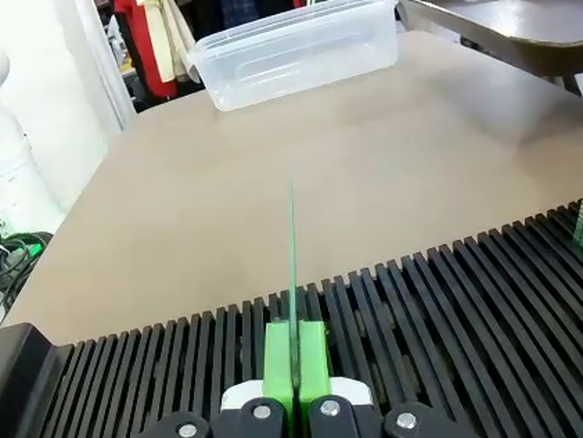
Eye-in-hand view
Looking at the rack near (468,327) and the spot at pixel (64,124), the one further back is the spot at pixel (64,124).
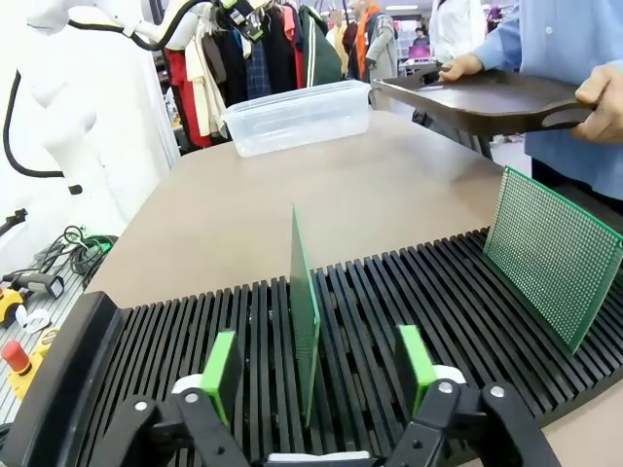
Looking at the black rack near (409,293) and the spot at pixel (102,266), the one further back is the spot at pixel (102,266).
